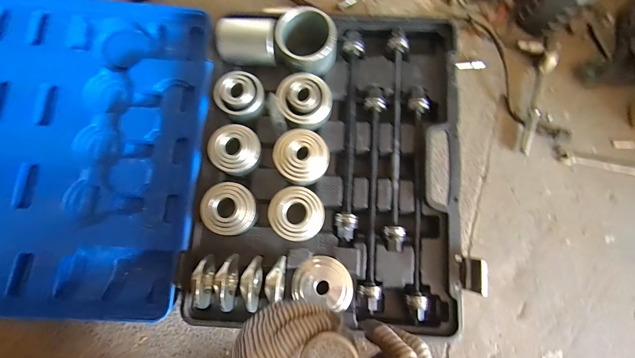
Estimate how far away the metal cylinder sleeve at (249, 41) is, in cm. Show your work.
Edge pixels: (215, 41), (273, 41)
True size ≈ 9.2 cm
Size in the image = 273 - 215 = 58 px
Focal length ≈ 300 px
Distance from the camera = focal length * true size / size in the image = 300 * 9.2 / 58 = 47.6 cm
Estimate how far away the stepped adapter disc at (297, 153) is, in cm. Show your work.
Edge pixels: (271, 156), (330, 156)
True size ≈ 8.8 cm
Size in the image = 330 - 271 = 59 px
Distance from the camera = focal length * true size / size in the image = 300 * 8.8 / 59 = 44.7 cm
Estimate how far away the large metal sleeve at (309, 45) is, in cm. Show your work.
Edge pixels: (305, 6), (305, 72)
True size ≈ 10.4 cm
Size in the image = 72 - 6 = 66 px
Distance from the camera = focal length * true size / size in the image = 300 * 10.4 / 66 = 47.3 cm
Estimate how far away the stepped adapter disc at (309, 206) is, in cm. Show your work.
Edge pixels: (267, 214), (324, 214)
True size ≈ 8.5 cm
Size in the image = 324 - 267 = 57 px
Distance from the camera = focal length * true size / size in the image = 300 * 8.5 / 57 = 44.7 cm
